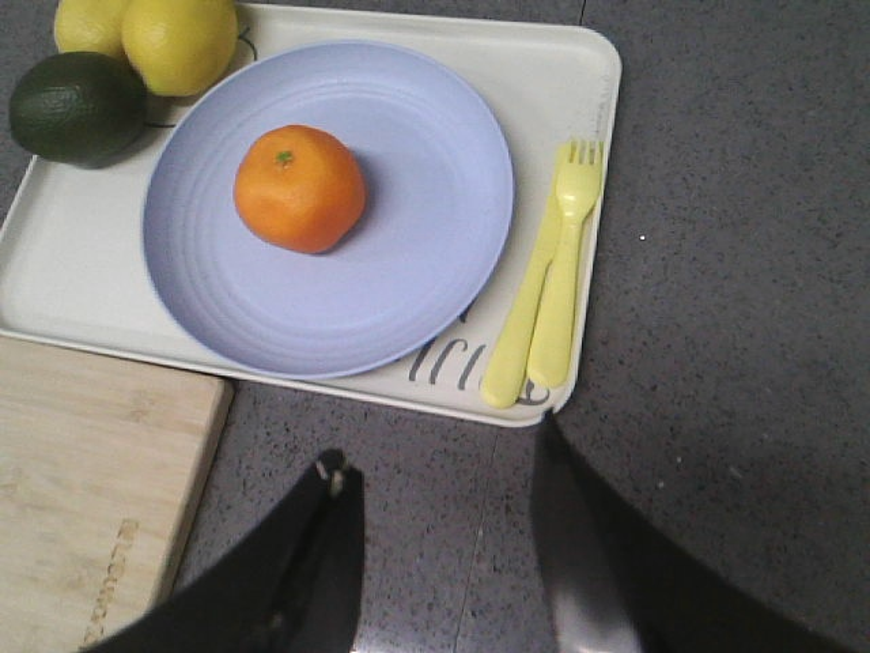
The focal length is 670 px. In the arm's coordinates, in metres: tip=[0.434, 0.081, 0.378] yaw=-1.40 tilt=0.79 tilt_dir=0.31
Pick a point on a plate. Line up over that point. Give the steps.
Plate: at (343, 312)
Spot straight below the gripper: (514, 571)
Gap right in the picture ≈ -0.093 m
Gap up in the picture ≈ 0.146 m
Picture right, in the arm's axes = (cos(yaw), sin(yaw)) = (cos(-1.40), sin(-1.40)) = (0.170, -0.985)
Picture up, in the arm's axes = (-sin(yaw), cos(yaw)) = (0.985, 0.170)
Move = gap right * picture right + gap up * picture up = -0.093 * (0.170, -0.985) + 0.146 * (0.985, 0.170) = (0.128, 0.116) m
Target = tip + move = (0.434, 0.081) + (0.128, 0.116) = (0.562, 0.197) m
Distance to move = sqrt(0.128^2 + 0.116^2) = 0.173 m
Lined up before moving (within 0.02 m)? 0.173 >= 0.02, so no
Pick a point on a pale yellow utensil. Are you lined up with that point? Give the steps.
Pale yellow utensil: at (578, 180)
Spot straight below the gripper: (514, 571)
Gap right in the picture ≈ 0.052 m
Gap up in the picture ≈ 0.211 m
Picture right, in the arm's axes = (cos(yaw), sin(yaw)) = (cos(-1.40), sin(-1.40)) = (0.170, -0.985)
Picture up, in the arm's axes = (-sin(yaw), cos(yaw)) = (0.985, 0.170)
Move = gap right * picture right + gap up * picture up = 0.052 * (0.170, -0.985) + 0.211 * (0.985, 0.170) = (0.217, -0.015) m
Target = tip + move = (0.434, 0.081) + (0.217, -0.015) = (0.651, 0.066) m
Distance to move = sqrt(0.217^2 + (-0.015)^2) = 0.218 m
Lined up (within 0.02 m)? 0.218 >= 0.02, so no
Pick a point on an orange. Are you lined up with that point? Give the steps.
Orange: at (301, 184)
Spot straight below the gripper: (514, 571)
Gap right in the picture ≈ -0.099 m
Gap up in the picture ≈ 0.192 m
Picture right, in the arm's axes = (cos(yaw), sin(yaw)) = (cos(-1.40), sin(-1.40)) = (0.170, -0.985)
Picture up, in the arm's axes = (-sin(yaw), cos(yaw)) = (0.985, 0.170)
Move = gap right * picture right + gap up * picture up = -0.099 * (0.170, -0.985) + 0.192 * (0.985, 0.170) = (0.172, 0.130) m
Target = tip + move = (0.434, 0.081) + (0.172, 0.130) = (0.606, 0.211) m
Distance to move = sqrt(0.172^2 + 0.130^2) = 0.216 m
Lined up (within 0.02 m)? 0.216 >= 0.02, so no
